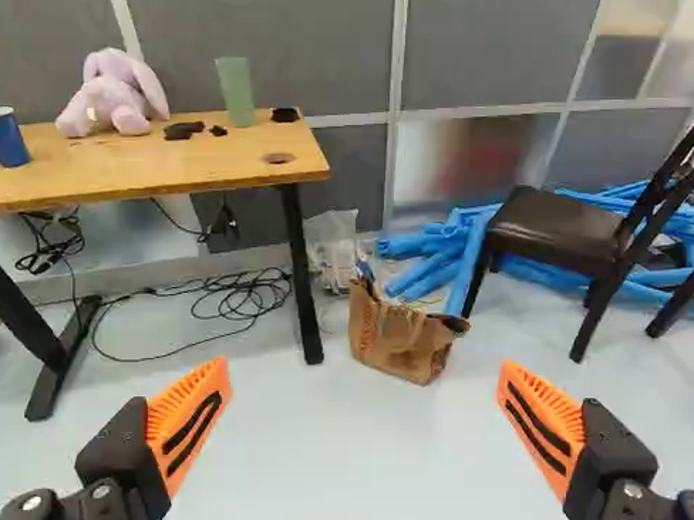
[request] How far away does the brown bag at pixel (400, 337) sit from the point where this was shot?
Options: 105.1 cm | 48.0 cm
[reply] 105.1 cm
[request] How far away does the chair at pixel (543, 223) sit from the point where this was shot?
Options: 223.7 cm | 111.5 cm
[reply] 111.5 cm
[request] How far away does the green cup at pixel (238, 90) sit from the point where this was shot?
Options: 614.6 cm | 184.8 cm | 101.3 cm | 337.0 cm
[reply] 101.3 cm
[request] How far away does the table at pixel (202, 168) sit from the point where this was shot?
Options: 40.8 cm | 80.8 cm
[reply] 80.8 cm
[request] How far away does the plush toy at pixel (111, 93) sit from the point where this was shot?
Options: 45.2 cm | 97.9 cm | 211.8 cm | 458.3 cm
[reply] 97.9 cm
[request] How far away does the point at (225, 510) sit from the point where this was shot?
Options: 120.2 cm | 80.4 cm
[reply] 80.4 cm
